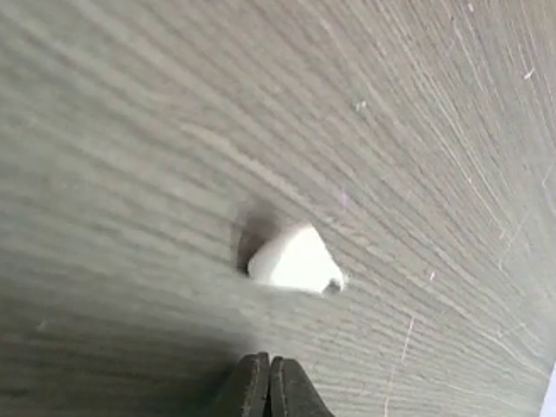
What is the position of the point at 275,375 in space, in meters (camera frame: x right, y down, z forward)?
(0.000, 0.034, 0.134)

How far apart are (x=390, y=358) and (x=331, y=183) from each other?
8.5cm

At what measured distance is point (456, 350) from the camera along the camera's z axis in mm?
292

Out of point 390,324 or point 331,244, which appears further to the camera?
point 390,324

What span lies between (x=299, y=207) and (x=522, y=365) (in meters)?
0.34

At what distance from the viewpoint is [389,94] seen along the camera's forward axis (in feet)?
0.60

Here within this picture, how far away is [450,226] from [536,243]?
163 mm

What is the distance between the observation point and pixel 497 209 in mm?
299

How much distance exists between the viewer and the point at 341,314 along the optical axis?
184mm

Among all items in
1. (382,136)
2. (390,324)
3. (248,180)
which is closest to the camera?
(248,180)

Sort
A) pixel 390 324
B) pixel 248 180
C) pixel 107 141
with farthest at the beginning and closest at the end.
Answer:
pixel 390 324, pixel 248 180, pixel 107 141

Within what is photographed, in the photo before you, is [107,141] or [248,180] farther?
[248,180]

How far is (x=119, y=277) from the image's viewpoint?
110 millimetres

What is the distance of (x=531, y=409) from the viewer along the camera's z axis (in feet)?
1.64

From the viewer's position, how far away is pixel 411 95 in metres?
0.20

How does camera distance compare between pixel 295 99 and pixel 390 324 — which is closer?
pixel 295 99

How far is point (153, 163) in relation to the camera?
0.11 metres

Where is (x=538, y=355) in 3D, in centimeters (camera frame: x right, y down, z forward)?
(19.0, 10.7, 47.5)

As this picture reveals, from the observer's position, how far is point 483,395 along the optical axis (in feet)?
1.16

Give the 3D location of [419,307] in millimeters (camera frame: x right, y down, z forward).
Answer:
(51, 36, 238)

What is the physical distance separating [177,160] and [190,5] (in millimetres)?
25

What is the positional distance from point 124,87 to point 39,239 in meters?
0.03

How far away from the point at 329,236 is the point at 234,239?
0.134 feet
